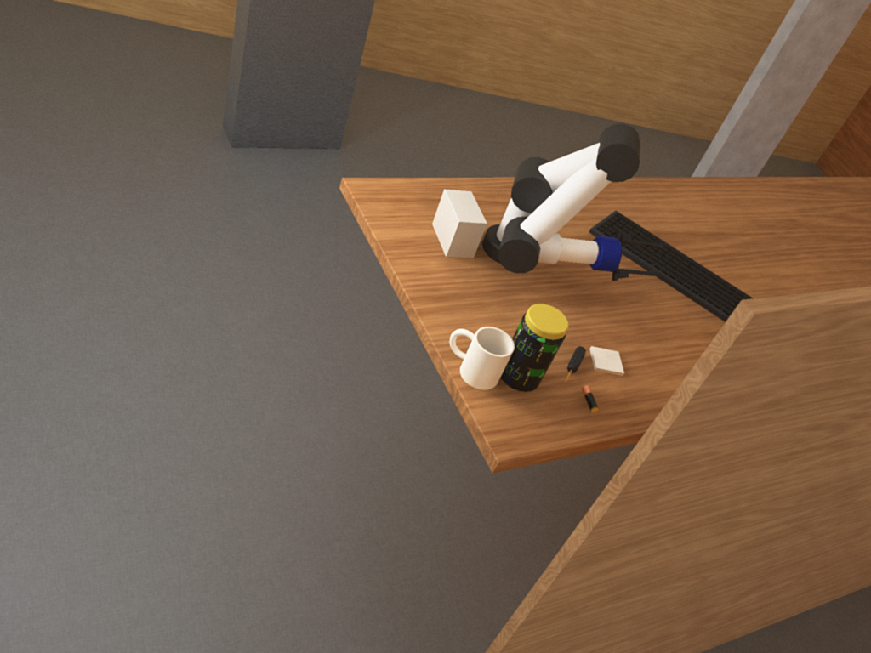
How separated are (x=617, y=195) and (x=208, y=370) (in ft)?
3.855

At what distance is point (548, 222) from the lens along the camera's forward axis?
4.805ft

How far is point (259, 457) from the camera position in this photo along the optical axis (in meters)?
2.009

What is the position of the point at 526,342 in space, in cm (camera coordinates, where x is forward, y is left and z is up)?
(127.4, -14.6, -2.5)

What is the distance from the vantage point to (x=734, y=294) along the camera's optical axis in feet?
5.696

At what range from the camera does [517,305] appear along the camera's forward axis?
1.512 m

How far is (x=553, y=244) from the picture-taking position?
1.492 metres

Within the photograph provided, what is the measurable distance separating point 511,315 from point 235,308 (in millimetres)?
1151

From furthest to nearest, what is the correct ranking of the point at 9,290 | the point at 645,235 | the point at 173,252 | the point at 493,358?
the point at 173,252
the point at 9,290
the point at 645,235
the point at 493,358

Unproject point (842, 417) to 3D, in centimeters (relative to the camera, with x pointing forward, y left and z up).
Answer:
(109.4, -56.2, -12.6)

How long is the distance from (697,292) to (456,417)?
0.854 metres

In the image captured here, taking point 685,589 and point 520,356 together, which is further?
point 685,589

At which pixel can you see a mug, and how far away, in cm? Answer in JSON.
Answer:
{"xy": [481, 361], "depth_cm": 128.3}

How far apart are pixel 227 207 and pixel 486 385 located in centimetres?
167.5

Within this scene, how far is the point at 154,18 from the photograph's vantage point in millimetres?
3477

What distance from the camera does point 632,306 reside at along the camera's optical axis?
1.618 m

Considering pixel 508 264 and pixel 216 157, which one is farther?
pixel 216 157

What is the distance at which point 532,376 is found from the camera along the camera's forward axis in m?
1.312

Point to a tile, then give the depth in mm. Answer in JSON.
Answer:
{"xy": [606, 360], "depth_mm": 1457}
